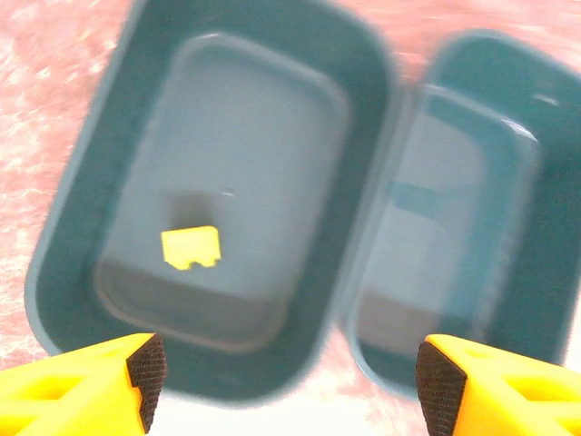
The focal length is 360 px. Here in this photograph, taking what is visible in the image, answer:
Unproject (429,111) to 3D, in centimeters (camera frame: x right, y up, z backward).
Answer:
(11.7, 8.7, -28.8)

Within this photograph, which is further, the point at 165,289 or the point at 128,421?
the point at 165,289

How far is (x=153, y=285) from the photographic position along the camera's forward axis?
0.247 m

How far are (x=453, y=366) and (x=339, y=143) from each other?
8.44 inches

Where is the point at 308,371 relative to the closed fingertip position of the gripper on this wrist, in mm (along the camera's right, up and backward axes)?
(12, -53, -112)

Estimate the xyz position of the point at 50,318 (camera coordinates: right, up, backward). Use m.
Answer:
(-0.122, -0.052, -0.183)

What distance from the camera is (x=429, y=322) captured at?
0.944ft

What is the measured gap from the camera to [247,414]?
0.262 m

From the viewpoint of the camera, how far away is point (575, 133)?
273 mm

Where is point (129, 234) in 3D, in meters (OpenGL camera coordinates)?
(-0.107, -0.011, -0.243)

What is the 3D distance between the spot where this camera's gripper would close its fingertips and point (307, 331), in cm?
14.8

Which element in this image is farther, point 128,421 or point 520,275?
point 520,275

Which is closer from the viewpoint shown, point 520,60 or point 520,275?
point 520,60

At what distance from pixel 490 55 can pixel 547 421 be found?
259 millimetres

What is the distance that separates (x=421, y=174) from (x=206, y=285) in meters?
0.189

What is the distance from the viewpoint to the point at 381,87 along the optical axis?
0.755 feet

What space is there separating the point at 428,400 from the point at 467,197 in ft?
0.804

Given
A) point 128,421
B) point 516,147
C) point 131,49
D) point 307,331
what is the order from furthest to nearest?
point 516,147, point 307,331, point 131,49, point 128,421

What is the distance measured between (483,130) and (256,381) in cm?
26.6

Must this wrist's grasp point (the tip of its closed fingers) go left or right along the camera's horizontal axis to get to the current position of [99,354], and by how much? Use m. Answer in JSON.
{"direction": "left", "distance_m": 0.041}

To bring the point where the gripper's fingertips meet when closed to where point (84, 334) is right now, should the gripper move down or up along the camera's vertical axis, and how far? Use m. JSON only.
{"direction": "down", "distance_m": 0.031}

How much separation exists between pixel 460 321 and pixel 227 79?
0.265 meters

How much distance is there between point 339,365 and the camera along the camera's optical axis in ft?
0.905

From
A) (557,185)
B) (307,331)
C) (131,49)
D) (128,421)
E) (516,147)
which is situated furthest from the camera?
(516,147)

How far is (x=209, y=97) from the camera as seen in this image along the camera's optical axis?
255mm

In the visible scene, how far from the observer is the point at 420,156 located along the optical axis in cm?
28.8

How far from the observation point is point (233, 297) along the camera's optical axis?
0.257m
